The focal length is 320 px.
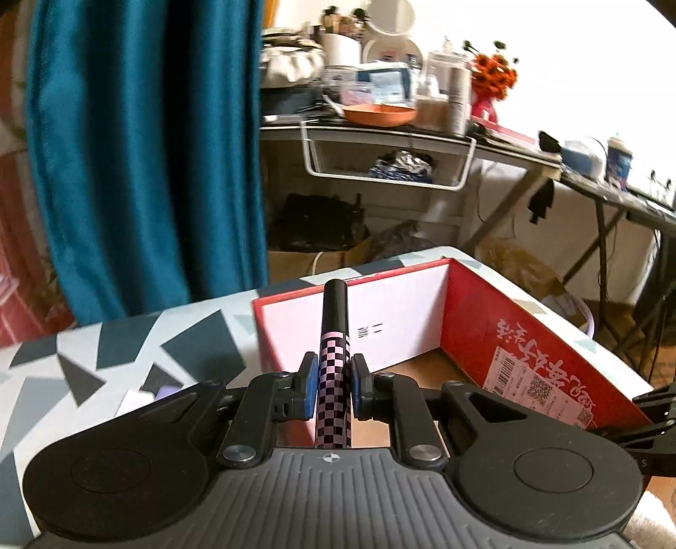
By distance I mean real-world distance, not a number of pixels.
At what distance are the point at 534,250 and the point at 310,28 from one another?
1272 mm

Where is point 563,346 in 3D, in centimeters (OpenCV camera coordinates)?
(20.2, 5.3, 22.1)

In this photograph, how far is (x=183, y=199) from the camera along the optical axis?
0.447 meters

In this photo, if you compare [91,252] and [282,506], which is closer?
[282,506]

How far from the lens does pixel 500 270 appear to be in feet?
3.569

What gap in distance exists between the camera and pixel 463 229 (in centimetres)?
121.1

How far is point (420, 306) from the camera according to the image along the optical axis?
0.349m

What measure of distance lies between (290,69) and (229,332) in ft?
1.831

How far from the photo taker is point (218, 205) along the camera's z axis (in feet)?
1.558

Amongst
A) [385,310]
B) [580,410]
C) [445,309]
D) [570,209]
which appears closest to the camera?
[580,410]

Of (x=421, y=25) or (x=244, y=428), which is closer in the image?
(x=244, y=428)

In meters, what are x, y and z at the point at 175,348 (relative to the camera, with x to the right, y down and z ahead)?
(-0.215, 0.085, 0.388)

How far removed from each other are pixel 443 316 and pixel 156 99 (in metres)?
0.470

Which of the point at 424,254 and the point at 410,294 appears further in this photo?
the point at 424,254

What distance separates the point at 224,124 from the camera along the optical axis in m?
0.423

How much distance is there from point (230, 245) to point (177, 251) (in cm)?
10.0

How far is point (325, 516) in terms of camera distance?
4.3cm

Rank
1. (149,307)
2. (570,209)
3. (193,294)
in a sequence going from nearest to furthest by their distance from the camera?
(149,307) → (193,294) → (570,209)

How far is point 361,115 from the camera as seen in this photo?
56.7 cm

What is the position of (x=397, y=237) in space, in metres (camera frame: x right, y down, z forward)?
(0.242, -0.183, 1.178)

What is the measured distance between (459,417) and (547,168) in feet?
2.296

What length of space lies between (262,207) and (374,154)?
0.286m

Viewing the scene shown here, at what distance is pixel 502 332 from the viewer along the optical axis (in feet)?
0.940
